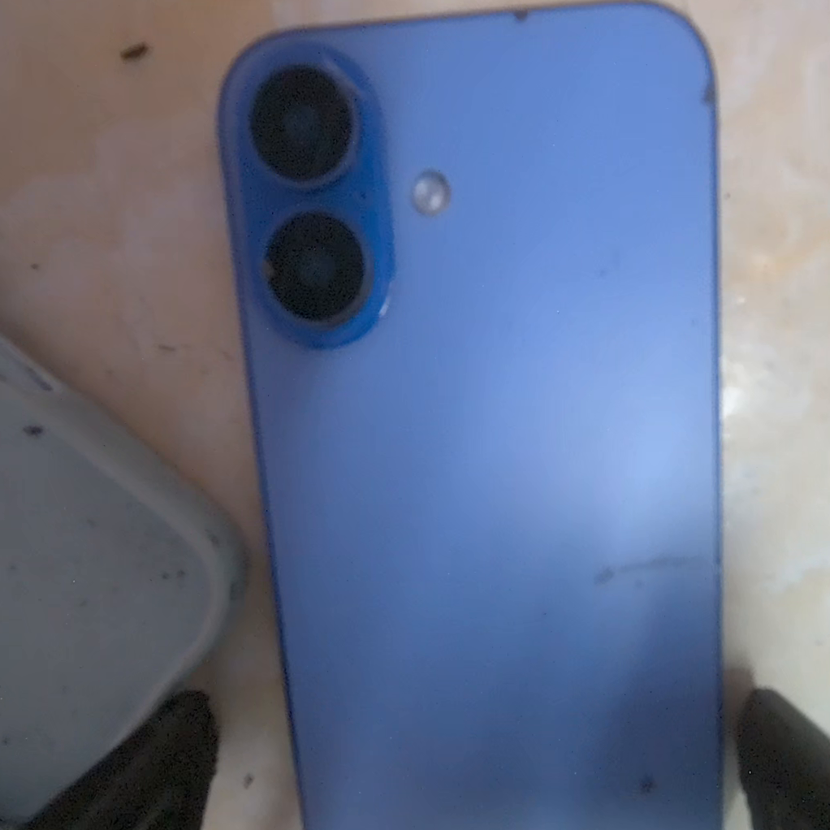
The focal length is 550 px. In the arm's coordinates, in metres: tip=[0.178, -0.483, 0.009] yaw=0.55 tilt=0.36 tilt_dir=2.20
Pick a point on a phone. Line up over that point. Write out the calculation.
Phone: at (472, 170)
Where the gripper would land: (470, 726)
Offset right in the image ≈ 0.000 m
Offset up in the image ≈ 0.087 m
Image right, in the arm's axes = (cos(yaw), sin(yaw)) = (cos(0.55), sin(0.55)) = (0.853, 0.523)
Image up, in the arm's axes = (-sin(yaw), cos(yaw)) = (-0.523, 0.853)
Move = offset right * image right + offset up * image up = 0.000 * (0.853, 0.523) + 0.087 * (-0.523, 0.853) = (-0.046, 0.074) m
Goal = tip + move = (0.178, -0.483) + (-0.046, 0.074) = (0.132, -0.409) m
Distance to move = sqrt((-0.046)^2 + 0.074^2) = 0.087 m
Lined up before moving (within 0.02 m)? 0.087 >= 0.02, so no
